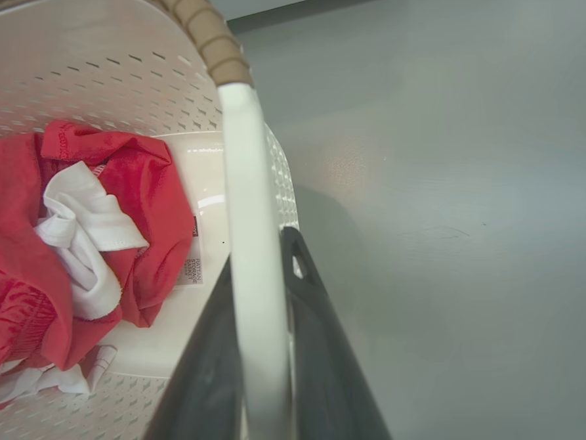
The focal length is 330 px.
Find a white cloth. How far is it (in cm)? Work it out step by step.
Location: (87, 227)
Endpoints: (60, 171), (119, 297)
Apparent size = √((119 − 60)² + (297 − 171)²) = 139 px
Actual size ≈ 8.4 cm
Distance = focal length × actual size ÷ apparent size = 330 × 8.4 ÷ 139 = 19.9 cm
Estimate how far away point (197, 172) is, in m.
0.235
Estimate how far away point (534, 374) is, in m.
0.193
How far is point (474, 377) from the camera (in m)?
0.198
